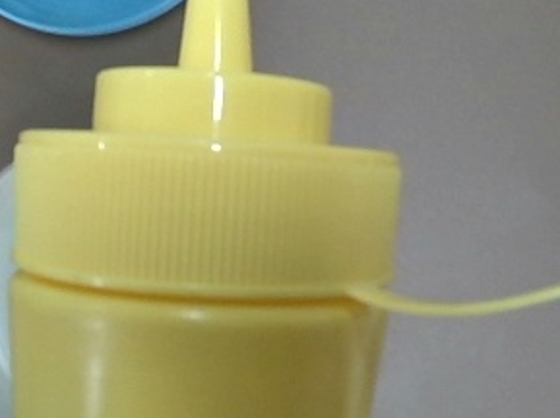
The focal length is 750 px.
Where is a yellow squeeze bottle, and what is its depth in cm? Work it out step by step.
Location: (194, 351)
Edge pixels: (12, 299), (355, 299)
Size in pixels = 355 - 12 = 343 px
Real size ≈ 4.2 cm
Distance = focal length · real size / size in pixels = 750 · 4.2 / 343 = 9.2 cm
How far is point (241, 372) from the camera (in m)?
0.085
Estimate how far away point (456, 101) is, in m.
0.454
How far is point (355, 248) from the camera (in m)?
0.086
